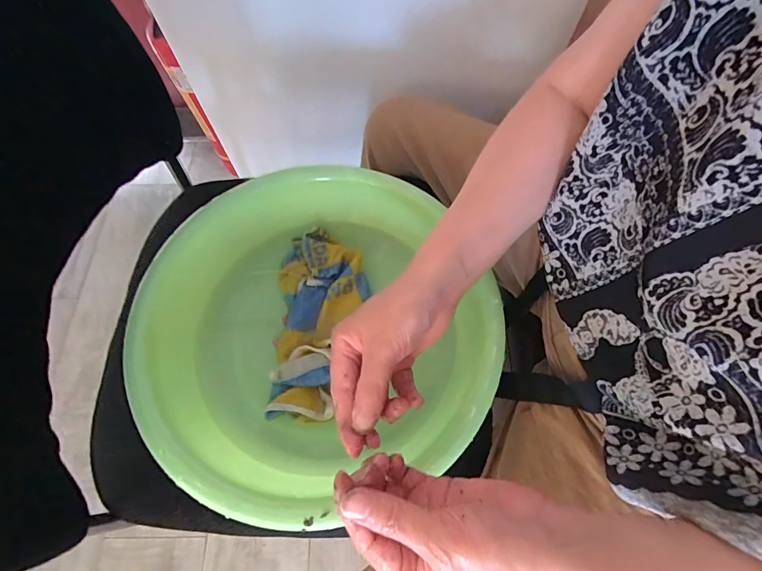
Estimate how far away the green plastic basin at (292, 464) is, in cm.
40.3
